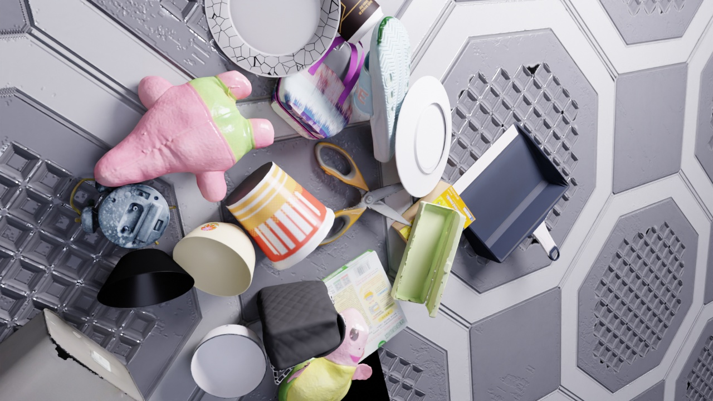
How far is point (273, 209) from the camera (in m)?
0.709
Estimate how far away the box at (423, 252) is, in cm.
90.3
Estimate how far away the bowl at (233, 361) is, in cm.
79.5
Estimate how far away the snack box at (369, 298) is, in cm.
92.1
